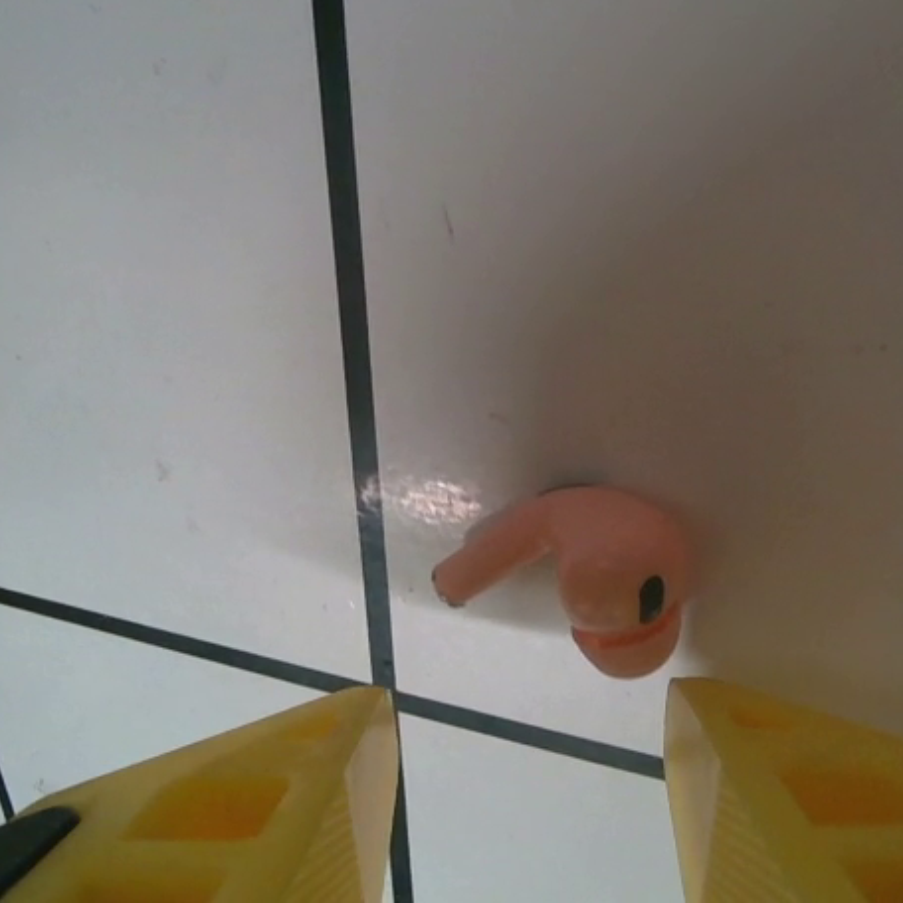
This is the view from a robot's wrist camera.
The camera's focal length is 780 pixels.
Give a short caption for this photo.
Gripper approaching a pink earbud

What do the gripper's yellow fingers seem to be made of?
Flexible plastic or rubber

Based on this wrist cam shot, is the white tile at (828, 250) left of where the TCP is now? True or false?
false

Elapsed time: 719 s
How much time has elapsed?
719 seconds have elapsed.

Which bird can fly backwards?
The hummingbird

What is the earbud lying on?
A white tiled surface

